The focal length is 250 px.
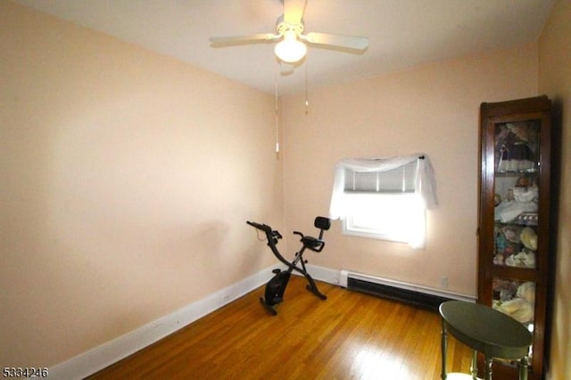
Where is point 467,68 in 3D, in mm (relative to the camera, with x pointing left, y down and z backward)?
(-1807, -1212, -2527)

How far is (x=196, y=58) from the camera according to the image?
8.14 feet

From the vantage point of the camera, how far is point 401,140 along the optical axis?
291cm

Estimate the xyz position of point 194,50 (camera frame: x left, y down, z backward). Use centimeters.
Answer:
(84, -128, -232)

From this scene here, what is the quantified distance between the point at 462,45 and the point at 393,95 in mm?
754

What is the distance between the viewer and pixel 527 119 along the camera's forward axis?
1728mm

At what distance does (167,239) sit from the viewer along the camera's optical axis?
243 centimetres

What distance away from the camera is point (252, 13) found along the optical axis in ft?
5.90

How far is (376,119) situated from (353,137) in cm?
33

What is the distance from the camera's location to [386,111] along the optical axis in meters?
2.99

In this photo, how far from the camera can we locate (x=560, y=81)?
5.38 feet

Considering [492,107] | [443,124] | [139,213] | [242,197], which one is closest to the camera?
[492,107]

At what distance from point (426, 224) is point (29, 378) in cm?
355

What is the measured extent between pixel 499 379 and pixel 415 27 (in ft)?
8.84

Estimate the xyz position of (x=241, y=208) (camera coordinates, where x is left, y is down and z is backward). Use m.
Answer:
(0.56, 0.23, -3.23)

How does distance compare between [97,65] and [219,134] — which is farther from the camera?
[219,134]

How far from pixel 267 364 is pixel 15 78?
105 inches

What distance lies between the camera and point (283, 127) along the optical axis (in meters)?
3.83

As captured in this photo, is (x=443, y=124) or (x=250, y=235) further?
(x=250, y=235)

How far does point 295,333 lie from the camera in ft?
7.88

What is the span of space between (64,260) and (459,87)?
12.4ft

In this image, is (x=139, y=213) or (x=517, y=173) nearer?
(x=517, y=173)

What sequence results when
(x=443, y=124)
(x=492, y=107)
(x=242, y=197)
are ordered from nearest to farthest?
(x=492, y=107) < (x=443, y=124) < (x=242, y=197)
